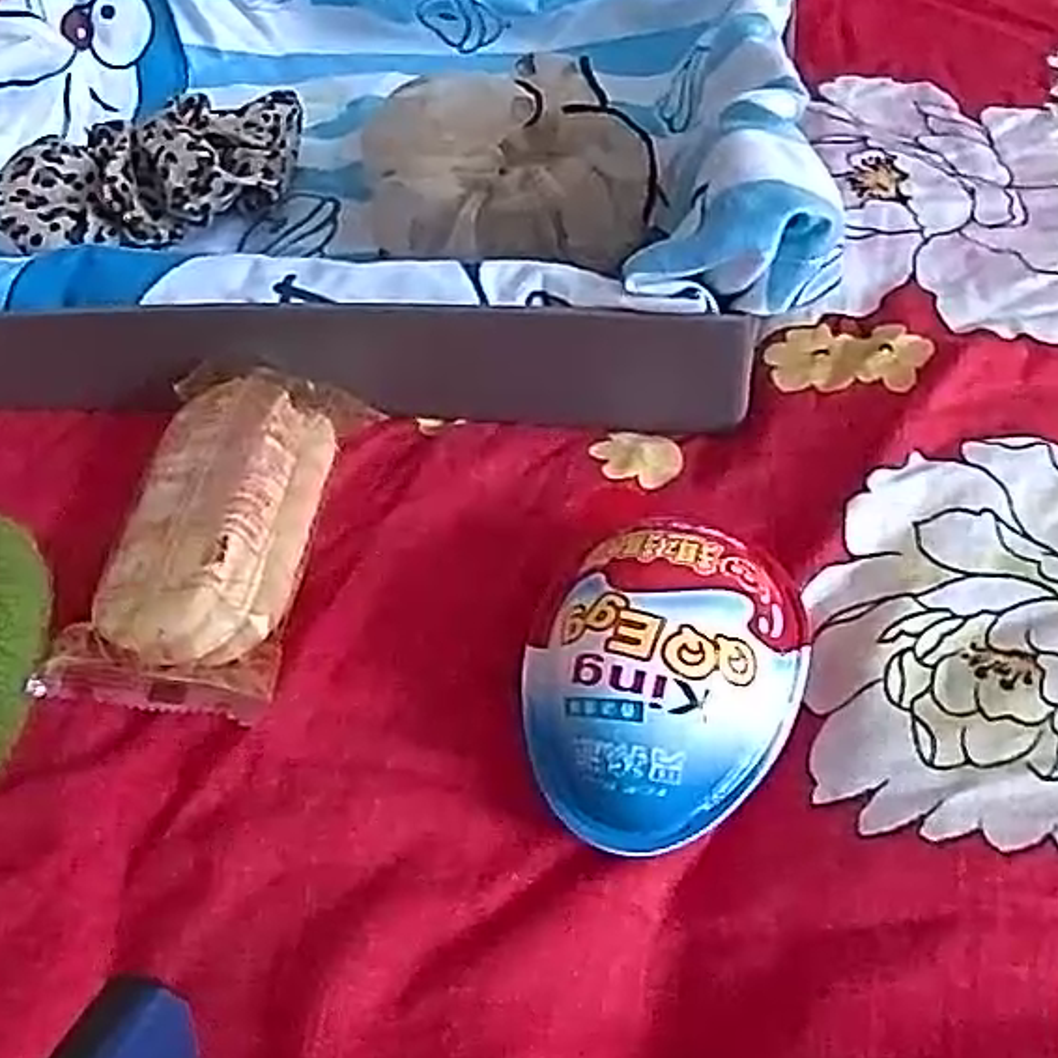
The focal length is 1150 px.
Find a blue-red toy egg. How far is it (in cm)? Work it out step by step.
Pixel: (668, 685)
Edge pixels: (568, 828), (752, 551)
Size in pixels = √((752 - 568)² + (828 - 551)²) = 333 px
Real size ≈ 6.2 cm
Distance = focal length · real size / size in pixels = 1150 · 6.2 / 333 = 21.4 cm
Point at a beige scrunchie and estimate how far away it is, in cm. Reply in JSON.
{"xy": [496, 171], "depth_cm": 29.3}
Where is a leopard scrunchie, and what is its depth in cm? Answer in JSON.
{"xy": [150, 161], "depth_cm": 31.3}
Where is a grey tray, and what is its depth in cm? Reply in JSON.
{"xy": [498, 365], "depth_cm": 27.1}
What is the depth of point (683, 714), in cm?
20.2
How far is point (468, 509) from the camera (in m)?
0.266
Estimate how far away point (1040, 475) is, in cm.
25.7
